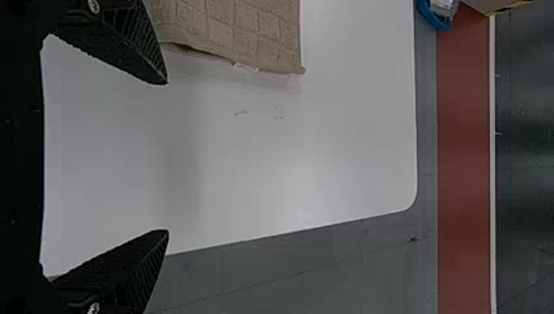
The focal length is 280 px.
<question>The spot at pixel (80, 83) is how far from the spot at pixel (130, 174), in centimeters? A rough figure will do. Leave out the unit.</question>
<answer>9</answer>
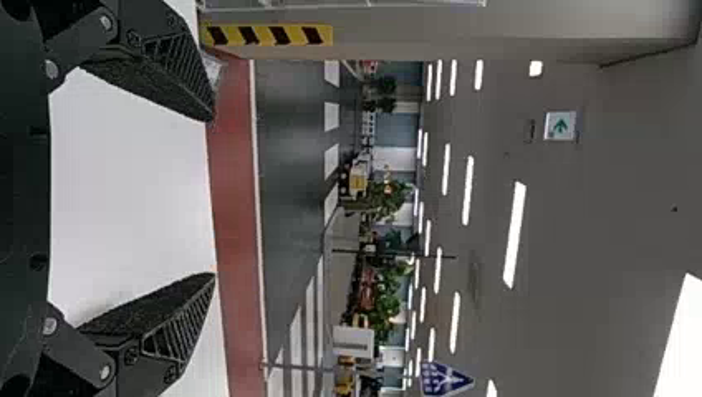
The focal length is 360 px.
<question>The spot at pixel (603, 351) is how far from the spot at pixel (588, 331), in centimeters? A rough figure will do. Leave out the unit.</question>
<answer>21</answer>
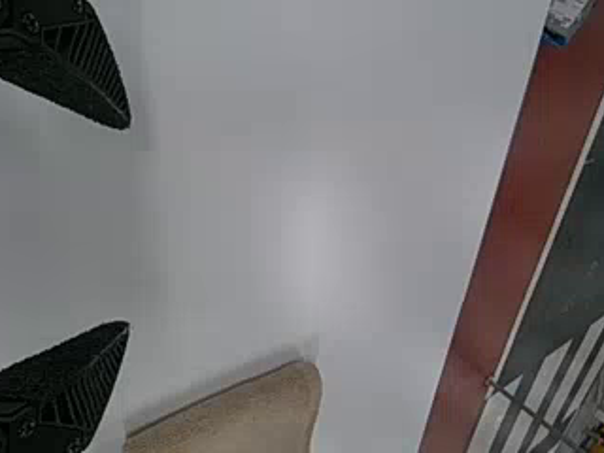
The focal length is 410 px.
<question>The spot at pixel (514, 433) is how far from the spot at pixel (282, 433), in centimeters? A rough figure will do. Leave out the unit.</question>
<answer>500</answer>
